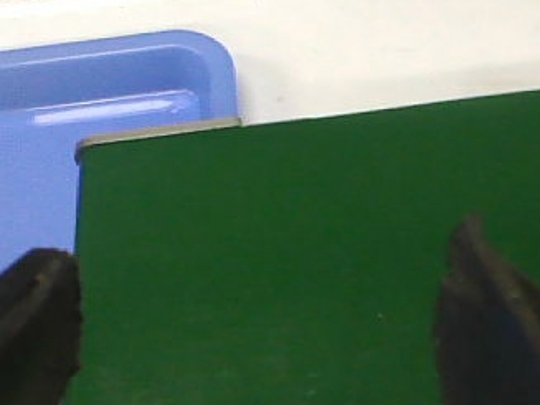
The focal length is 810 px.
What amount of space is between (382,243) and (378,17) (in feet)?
0.676

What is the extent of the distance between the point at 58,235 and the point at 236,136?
12.2 cm

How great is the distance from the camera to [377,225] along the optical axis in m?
0.348

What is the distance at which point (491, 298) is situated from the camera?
0.099m

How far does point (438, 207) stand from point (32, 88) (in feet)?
0.830

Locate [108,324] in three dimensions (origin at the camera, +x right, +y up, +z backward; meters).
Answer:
(-0.066, -0.049, -0.336)

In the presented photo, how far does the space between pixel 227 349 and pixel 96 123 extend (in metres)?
0.197

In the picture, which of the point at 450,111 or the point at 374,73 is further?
the point at 374,73

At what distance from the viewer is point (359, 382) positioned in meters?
0.313

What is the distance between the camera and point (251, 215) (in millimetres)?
356

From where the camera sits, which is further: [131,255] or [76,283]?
[131,255]

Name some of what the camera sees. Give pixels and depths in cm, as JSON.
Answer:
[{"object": "green belt", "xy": [397, 235], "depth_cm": 34.4}]

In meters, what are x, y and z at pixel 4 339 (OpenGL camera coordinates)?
(-0.029, -0.015, -0.091)

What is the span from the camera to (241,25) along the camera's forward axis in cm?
50.6

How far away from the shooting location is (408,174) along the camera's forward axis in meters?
0.359

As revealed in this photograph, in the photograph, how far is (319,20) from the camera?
1.649 ft

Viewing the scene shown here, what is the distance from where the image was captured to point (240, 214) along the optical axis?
0.357 metres

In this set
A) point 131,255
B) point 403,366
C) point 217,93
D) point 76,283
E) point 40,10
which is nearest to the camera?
point 76,283
